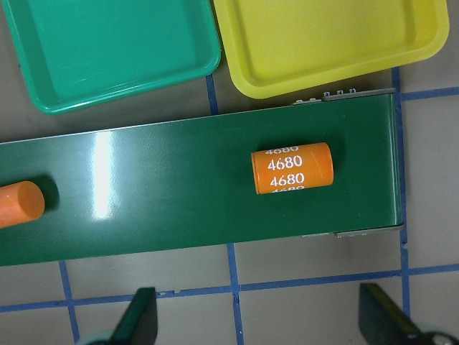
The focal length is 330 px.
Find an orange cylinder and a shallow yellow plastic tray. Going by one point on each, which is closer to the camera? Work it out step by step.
Orange cylinder: at (294, 168), depth: about 34.9 cm
Shallow yellow plastic tray: at (285, 46), depth: about 42.5 cm
Depths: 34.9 < 42.5
Closer to the camera: orange cylinder
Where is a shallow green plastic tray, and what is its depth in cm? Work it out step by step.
Location: (88, 52)
Edges: (19, 57), (219, 57)
Size in pixels = 219 - 19 = 200 px
Real size: about 25.5 cm
Distance from the camera = focal length * real size / size in pixels = 330 * 25.5 / 200 = 42.1 cm
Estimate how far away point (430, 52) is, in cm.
39.1
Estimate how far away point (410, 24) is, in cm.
41.0
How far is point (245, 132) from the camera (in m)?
0.377
